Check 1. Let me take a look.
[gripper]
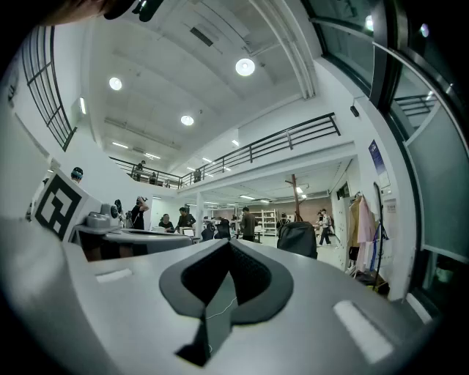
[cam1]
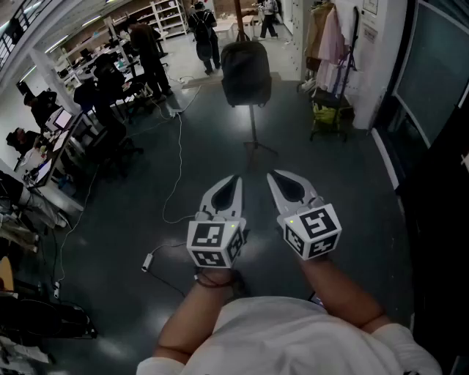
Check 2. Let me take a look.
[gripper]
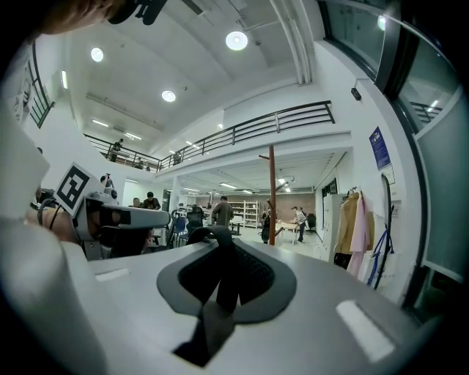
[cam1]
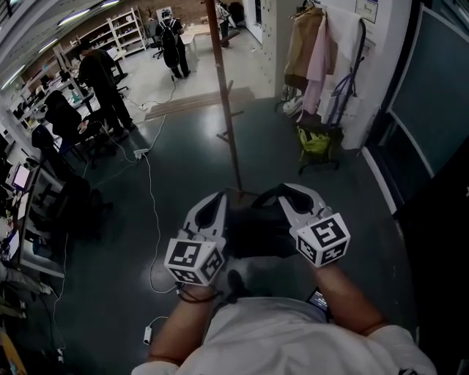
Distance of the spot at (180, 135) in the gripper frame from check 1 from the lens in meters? 6.07 metres.
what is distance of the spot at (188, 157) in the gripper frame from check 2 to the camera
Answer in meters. 4.49 metres.
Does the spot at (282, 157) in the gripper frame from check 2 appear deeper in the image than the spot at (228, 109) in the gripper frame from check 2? No.
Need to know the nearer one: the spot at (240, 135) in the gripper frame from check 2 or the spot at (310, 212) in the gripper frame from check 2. The spot at (240, 135) in the gripper frame from check 2.
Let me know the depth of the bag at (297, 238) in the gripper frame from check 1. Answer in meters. 0.81 metres.
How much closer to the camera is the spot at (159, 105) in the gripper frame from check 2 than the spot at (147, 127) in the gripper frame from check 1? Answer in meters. 1.00 metres.
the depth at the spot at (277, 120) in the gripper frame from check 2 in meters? 2.50 metres.
